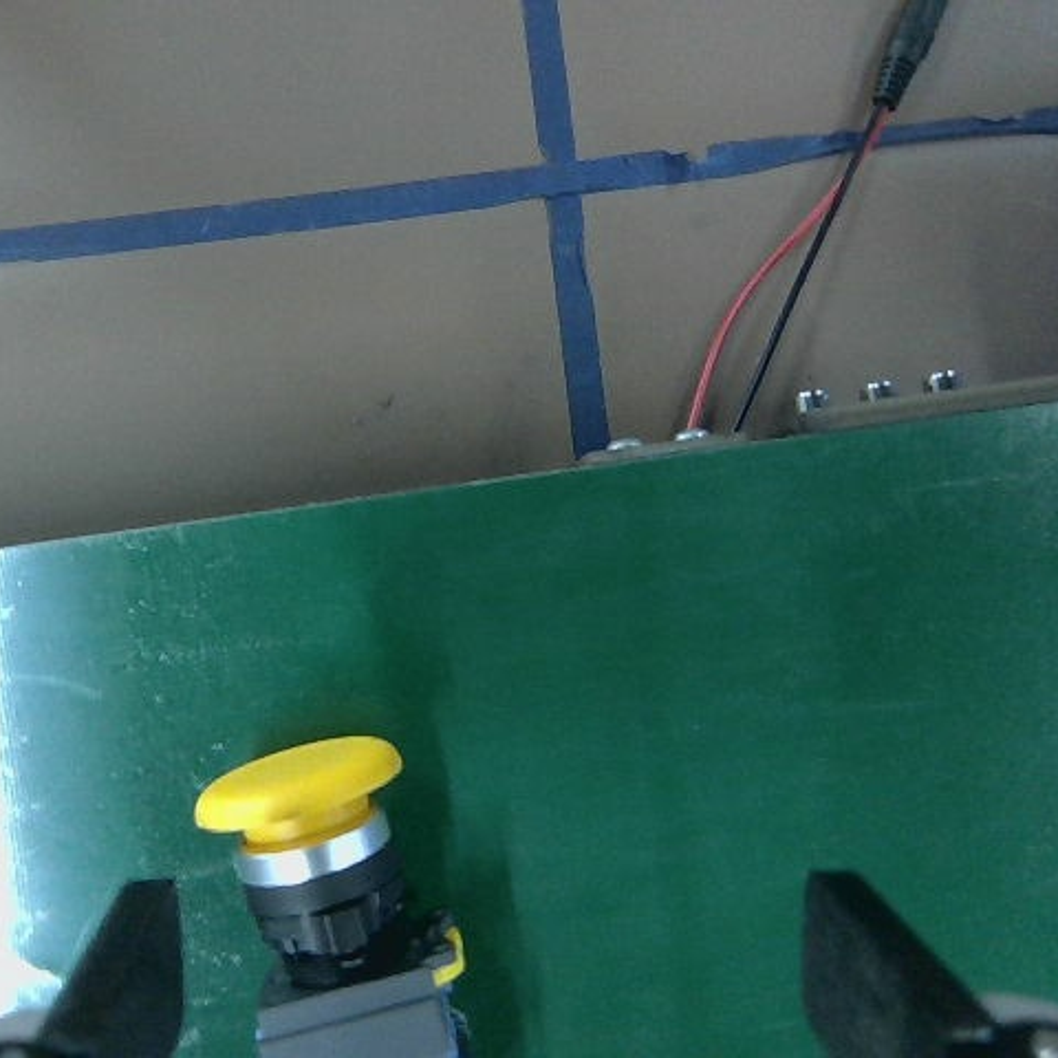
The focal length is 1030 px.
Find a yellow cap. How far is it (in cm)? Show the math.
Position in the image: (289, 799)
Opposite edges: (205, 828), (399, 764)
Size in the image = √((399 − 205)² + (828 − 764)²) = 204 px
Real size ≈ 3.9 cm
Depth = focal length × real size / size in the image = 1030 × 3.9 / 204 = 19.7 cm
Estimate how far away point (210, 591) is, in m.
0.213
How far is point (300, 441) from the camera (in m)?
0.285
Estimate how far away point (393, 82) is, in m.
0.290
